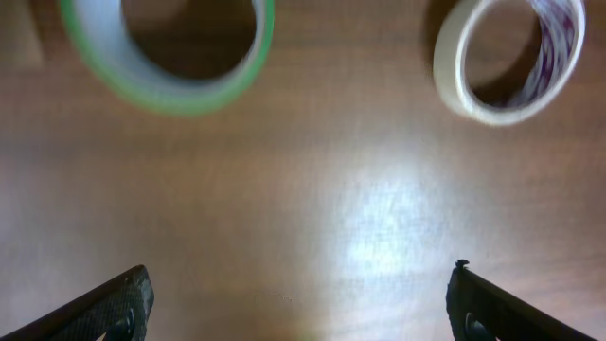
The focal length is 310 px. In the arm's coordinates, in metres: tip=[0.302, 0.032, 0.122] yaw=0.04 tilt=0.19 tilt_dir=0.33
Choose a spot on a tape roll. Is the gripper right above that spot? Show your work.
Tape roll: at (561, 13)
Going straight down, the gripper lands at: (267, 150)
Offset right in the picture ~ 0.193 m
Offset up in the picture ~ 0.089 m
Picture right, in the arm's axes = (cos(yaw), sin(yaw)) = (cos(0.04), sin(0.04)) = (0.999, 0.040)
Picture up, in the arm's axes = (-sin(yaw), cos(yaw)) = (-0.040, 0.999)
Move = offset right * picture right + offset up * picture up = 0.193 * (0.999, 0.040) + 0.089 * (-0.040, 0.999) = (0.189, 0.097) m
Target = tip + move = (0.302, 0.032) + (0.189, 0.097) = (0.491, 0.129) m
Length of the move = sqrt(0.189**2 + 0.097**2) = 0.212 m
Lined up (within 0.02 m)? 0.212 >= 0.02, so no
